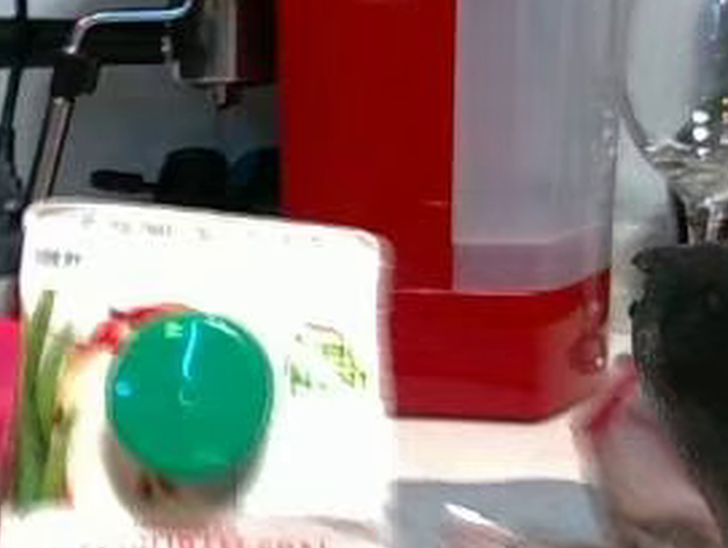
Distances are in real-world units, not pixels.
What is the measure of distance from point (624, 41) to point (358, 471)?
314 millimetres

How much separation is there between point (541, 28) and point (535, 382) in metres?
0.137

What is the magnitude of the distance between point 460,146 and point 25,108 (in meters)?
0.238

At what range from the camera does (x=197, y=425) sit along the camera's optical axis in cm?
18.2

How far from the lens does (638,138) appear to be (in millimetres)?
518

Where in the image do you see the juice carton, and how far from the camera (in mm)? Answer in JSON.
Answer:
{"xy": [192, 546], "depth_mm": 186}

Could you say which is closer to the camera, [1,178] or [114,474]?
[114,474]

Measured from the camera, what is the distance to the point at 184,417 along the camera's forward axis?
7.16 inches

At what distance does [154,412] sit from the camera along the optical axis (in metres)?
0.181

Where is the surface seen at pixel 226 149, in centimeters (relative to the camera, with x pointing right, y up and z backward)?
(-8.0, 7.3, -63.2)

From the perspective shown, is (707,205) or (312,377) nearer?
(312,377)

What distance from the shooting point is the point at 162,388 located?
182mm

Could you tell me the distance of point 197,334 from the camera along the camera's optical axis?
0.602ft

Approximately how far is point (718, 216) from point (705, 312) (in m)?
0.434

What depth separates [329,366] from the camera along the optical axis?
197 millimetres

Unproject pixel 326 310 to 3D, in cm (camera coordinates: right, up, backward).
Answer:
(-0.7, -0.6, -19.9)

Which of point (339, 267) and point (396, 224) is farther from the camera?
point (396, 224)

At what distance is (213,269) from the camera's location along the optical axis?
0.193 meters
